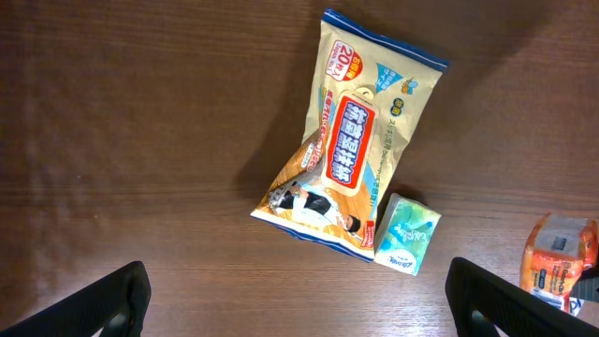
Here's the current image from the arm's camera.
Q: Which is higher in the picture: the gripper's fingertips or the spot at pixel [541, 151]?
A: The spot at pixel [541, 151].
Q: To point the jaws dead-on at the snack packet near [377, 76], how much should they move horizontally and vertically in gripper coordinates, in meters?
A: right: 0.077 and up: 0.023
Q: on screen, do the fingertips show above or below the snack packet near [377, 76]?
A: Below.
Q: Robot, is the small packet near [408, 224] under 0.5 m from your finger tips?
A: Yes.
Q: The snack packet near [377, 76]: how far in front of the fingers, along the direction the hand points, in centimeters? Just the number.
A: 24.0
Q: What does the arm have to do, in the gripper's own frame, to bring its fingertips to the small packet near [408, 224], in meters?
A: right: 0.113, down: 0.118 and forward: 0.188
